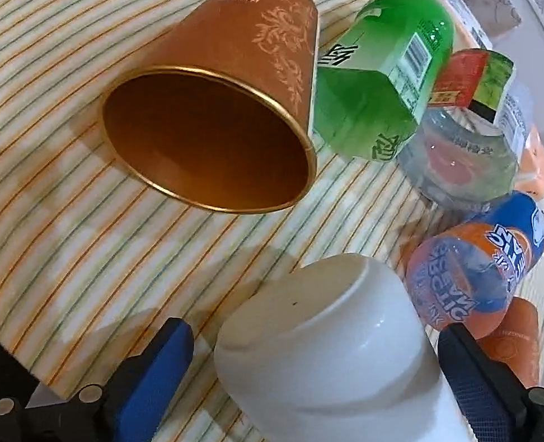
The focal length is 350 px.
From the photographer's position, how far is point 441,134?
0.170 meters

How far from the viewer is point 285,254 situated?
6.22 inches

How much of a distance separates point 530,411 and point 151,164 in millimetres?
148

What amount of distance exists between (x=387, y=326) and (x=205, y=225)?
8.4 centimetres

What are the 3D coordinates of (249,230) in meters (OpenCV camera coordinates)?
(-0.010, 0.004, 0.151)

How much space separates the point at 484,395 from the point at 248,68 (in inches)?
4.15

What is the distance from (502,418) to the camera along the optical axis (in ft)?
0.191

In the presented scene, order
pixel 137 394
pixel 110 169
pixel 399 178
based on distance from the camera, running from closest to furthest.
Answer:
pixel 137 394
pixel 110 169
pixel 399 178

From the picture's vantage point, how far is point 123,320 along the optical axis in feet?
0.387

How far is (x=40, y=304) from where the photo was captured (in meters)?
0.102

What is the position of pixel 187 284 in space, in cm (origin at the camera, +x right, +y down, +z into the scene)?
(-3.4, 2.5, 13.3)

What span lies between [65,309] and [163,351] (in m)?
0.046

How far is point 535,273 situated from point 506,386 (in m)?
0.339

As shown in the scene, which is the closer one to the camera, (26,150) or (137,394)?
(137,394)

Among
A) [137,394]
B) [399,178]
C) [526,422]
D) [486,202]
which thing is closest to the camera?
[526,422]

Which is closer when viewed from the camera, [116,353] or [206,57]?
[206,57]

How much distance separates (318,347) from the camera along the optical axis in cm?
8.5

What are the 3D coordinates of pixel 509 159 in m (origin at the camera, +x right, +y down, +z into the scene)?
(0.126, -0.034, 0.152)

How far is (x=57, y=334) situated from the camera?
0.104m

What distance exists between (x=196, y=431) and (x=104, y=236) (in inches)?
3.36

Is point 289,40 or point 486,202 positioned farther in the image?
point 486,202

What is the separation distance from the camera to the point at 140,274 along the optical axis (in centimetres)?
12.5

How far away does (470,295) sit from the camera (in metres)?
0.162
